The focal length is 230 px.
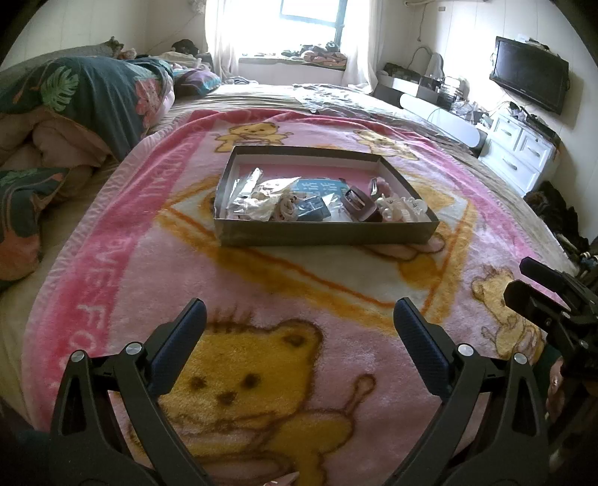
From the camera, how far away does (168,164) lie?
404mm

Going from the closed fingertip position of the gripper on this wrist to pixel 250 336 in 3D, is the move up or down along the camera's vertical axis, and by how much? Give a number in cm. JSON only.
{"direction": "down", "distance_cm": 4.9}

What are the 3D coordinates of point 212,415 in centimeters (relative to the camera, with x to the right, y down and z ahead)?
(-6.5, 13.3, 12.6)

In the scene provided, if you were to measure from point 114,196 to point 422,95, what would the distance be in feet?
8.335

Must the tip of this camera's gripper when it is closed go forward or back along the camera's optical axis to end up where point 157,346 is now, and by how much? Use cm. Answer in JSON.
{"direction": "back", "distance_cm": 6.3}

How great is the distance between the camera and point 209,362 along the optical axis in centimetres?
15.8

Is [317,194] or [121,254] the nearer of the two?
[121,254]

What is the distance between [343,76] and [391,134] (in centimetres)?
234.9

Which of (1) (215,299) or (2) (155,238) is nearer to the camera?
(1) (215,299)

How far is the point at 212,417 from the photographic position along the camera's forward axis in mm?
125

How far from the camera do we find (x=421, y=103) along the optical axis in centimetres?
173.1

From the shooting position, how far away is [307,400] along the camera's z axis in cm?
14.4

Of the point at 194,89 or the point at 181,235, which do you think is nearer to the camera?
the point at 181,235

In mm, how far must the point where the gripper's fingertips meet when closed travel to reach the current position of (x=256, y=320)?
85

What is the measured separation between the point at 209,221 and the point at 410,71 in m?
3.252

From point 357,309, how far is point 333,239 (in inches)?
3.65

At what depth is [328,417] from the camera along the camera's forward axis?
0.442ft

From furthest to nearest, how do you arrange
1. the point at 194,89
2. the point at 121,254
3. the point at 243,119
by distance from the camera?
the point at 194,89 → the point at 243,119 → the point at 121,254

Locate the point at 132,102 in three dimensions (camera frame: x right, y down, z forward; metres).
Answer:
(-0.369, -0.302, 0.346)

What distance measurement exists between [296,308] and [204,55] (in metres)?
2.709

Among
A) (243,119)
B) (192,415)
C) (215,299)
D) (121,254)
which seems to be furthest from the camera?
(243,119)

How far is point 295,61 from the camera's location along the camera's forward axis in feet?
7.132

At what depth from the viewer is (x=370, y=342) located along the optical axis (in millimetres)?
185

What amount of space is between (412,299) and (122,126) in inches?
23.39

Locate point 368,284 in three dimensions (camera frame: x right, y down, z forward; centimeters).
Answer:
(7.7, 5.0, 24.1)

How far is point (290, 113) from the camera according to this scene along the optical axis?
2.220 feet

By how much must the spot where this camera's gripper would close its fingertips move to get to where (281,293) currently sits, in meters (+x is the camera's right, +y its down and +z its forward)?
(-0.016, 0.019, 0.091)
